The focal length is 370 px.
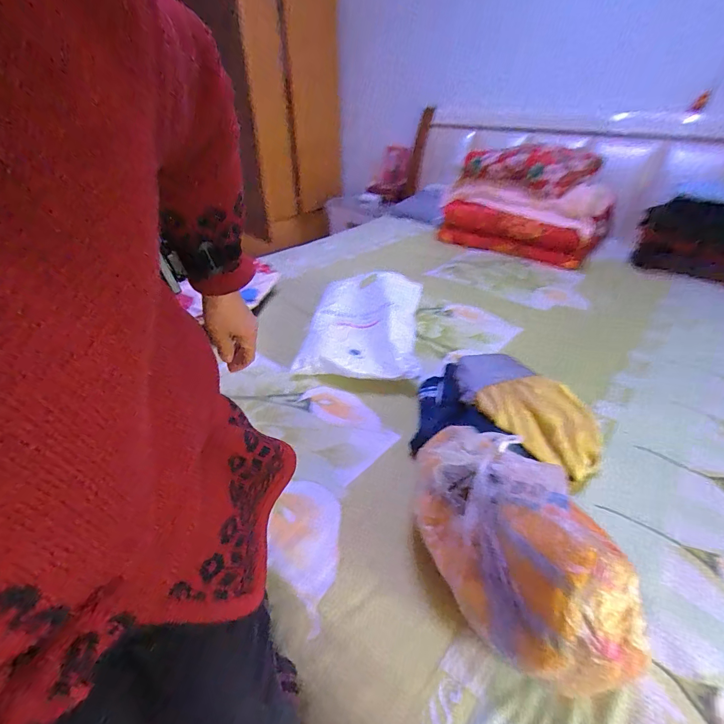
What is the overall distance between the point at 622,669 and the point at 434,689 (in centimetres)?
19.5

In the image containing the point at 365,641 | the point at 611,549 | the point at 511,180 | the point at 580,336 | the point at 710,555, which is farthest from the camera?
the point at 511,180

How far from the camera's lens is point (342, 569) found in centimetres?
53.0

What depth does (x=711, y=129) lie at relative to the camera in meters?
1.573

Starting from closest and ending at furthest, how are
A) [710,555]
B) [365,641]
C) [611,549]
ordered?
[611,549] → [365,641] → [710,555]

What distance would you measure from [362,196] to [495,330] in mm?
1448

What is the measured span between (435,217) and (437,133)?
67.4cm

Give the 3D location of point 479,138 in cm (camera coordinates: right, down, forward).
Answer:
(60.0, -114.1, 190.8)

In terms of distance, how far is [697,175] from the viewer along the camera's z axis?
1273mm

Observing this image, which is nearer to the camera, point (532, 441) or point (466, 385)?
point (532, 441)

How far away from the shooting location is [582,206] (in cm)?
142.9

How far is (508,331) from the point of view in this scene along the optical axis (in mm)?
994

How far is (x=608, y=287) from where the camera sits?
1479 millimetres

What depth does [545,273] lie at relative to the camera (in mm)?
1355

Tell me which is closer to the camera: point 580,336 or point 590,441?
point 590,441

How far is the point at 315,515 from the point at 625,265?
154.7 cm

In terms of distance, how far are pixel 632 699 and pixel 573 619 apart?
0.152m

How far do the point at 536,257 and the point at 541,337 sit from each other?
1.470 ft

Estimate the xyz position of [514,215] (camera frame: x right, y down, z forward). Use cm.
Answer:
(56.9, -54.6, 139.4)

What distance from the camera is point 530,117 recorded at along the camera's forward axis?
1656 mm

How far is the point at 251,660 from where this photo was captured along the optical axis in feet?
1.369

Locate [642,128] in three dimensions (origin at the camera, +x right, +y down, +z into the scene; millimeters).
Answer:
(1209, -1007, 1615)

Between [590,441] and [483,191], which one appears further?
[483,191]
